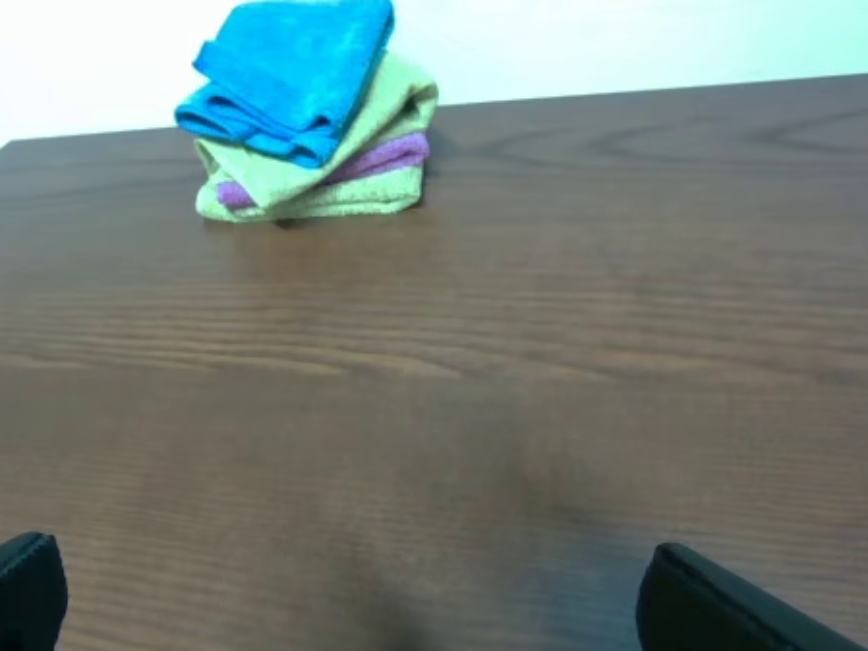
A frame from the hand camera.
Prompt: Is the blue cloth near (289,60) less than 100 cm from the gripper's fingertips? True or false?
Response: true

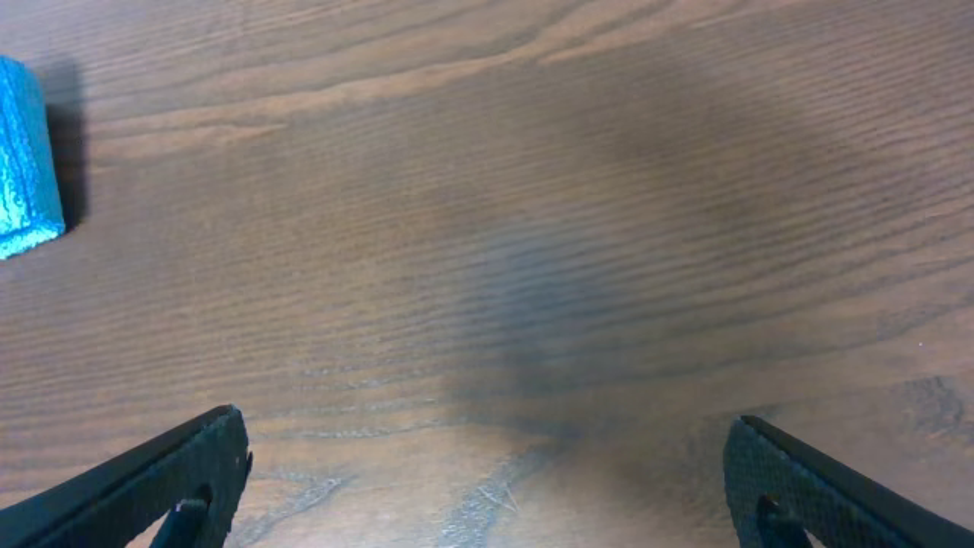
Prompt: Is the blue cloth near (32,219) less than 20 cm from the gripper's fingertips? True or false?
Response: false

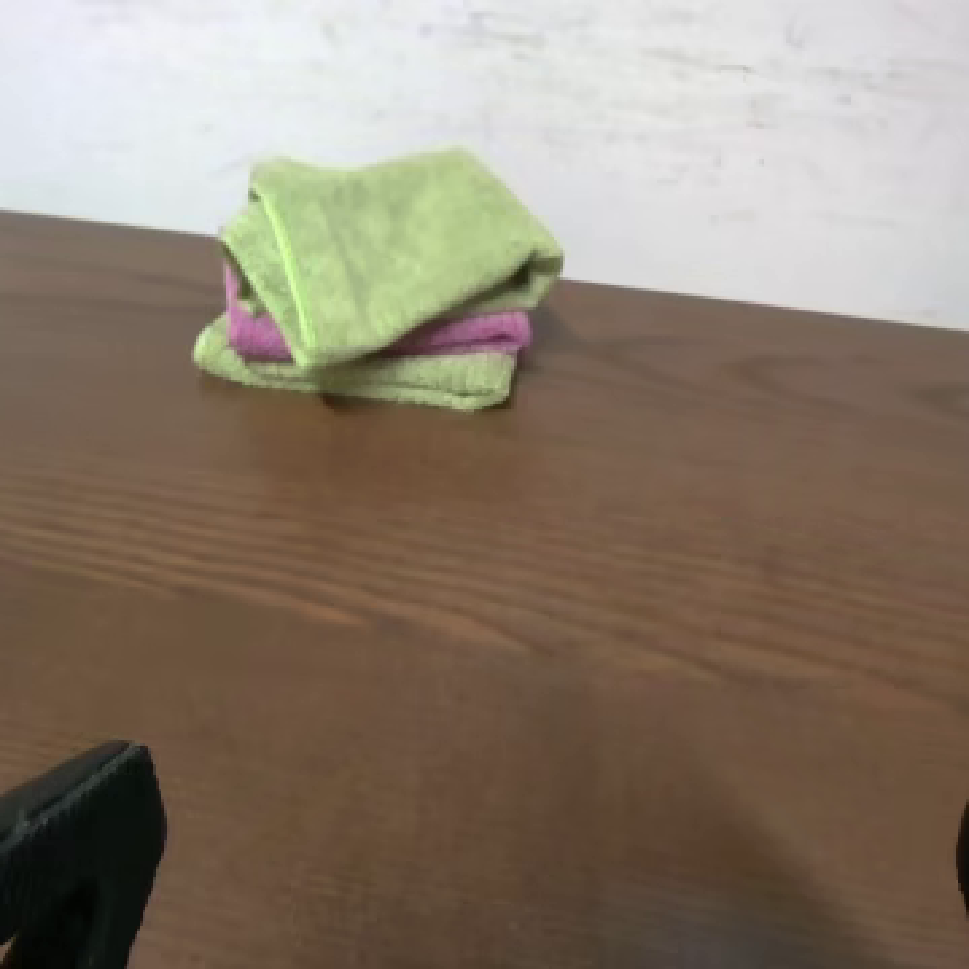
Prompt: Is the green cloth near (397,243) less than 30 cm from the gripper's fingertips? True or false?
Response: false

